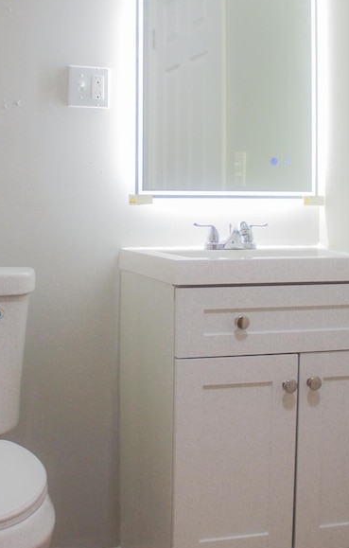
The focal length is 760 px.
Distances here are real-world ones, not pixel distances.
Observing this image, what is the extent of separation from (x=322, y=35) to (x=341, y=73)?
17cm

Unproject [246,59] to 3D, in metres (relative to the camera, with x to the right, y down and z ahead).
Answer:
(0.21, -0.62, 2.18)

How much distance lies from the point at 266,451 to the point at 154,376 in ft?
1.00

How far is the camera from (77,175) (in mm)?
2034

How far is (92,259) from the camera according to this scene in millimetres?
2066

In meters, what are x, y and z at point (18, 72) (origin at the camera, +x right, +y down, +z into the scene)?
(-0.41, -0.53, 1.95)

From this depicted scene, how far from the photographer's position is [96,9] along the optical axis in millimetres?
2015

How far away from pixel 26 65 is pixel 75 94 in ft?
0.49

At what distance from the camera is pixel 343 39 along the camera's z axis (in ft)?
7.02

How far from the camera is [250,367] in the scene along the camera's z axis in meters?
1.74

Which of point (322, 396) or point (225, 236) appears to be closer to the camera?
point (322, 396)

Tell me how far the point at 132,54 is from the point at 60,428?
1.05 m

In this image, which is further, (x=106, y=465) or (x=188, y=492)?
(x=106, y=465)

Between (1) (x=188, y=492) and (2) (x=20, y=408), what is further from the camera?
(2) (x=20, y=408)

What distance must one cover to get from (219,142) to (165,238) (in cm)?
32

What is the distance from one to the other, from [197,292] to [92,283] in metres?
0.49

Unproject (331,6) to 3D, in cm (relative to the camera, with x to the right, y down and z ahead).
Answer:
(46, -79, 221)

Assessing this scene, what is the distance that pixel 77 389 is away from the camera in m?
2.08

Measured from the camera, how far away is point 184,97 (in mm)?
2117

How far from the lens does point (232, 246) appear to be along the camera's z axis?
6.71 ft

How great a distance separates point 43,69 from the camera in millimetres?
1977
